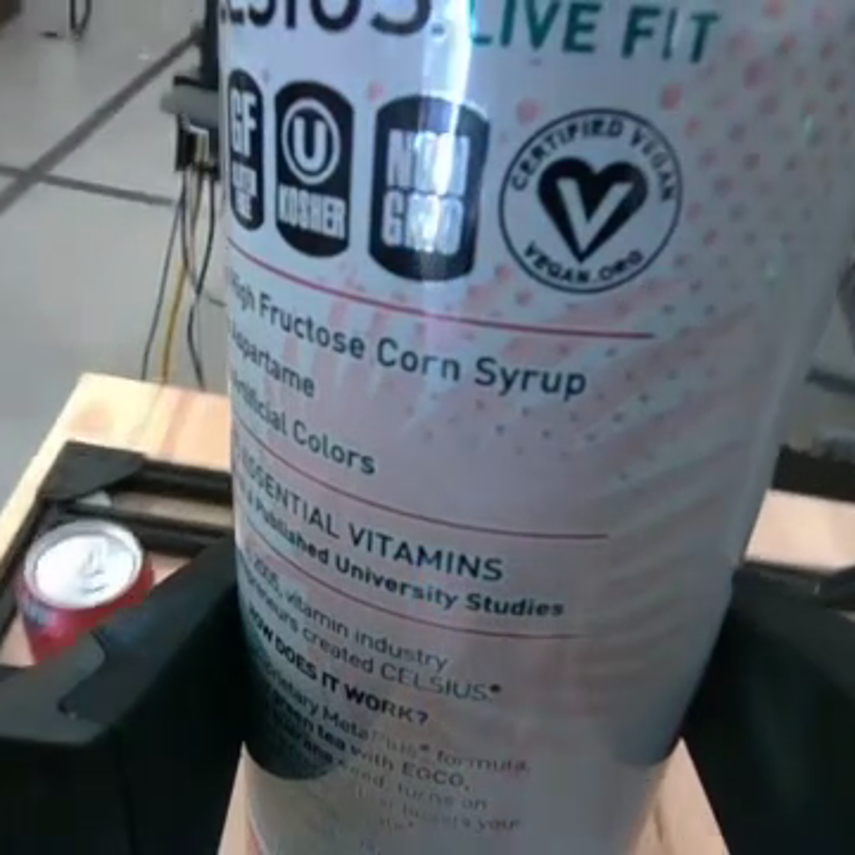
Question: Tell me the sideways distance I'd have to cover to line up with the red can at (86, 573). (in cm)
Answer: left: 15.8 centimetres

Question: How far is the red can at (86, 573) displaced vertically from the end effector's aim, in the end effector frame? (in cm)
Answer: down: 13.6 centimetres

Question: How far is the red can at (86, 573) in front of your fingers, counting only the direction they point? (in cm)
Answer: 23.2 centimetres

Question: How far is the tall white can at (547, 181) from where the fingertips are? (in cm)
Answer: 6.8 centimetres

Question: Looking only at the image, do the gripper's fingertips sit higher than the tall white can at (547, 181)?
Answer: no

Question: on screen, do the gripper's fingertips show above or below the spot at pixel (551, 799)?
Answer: above

